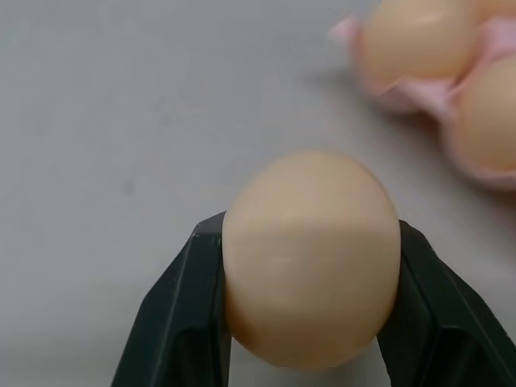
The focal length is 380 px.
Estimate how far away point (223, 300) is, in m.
0.069
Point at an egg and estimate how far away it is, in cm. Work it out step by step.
Position in the image: (312, 229)
Edge pixels: (223, 260), (399, 260)
Apparent span = 399 − 223 = 176 px
Actual span ≈ 3.3 cm
Depth = focal length × actual span / apparent span = 380 × 3.3 / 176 = 7.1 cm
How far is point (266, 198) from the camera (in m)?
0.073
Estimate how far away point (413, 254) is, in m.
0.074
